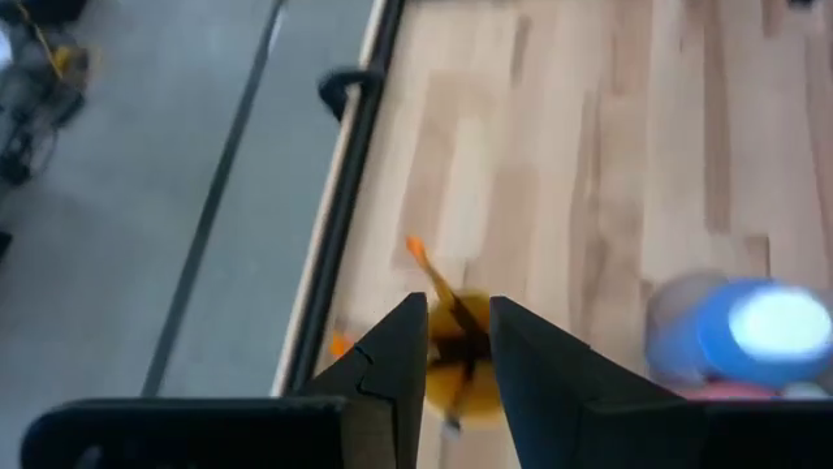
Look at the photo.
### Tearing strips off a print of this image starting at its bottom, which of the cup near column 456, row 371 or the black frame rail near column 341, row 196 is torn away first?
The cup.

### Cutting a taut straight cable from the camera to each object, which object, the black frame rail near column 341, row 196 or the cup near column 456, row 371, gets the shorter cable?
The cup.

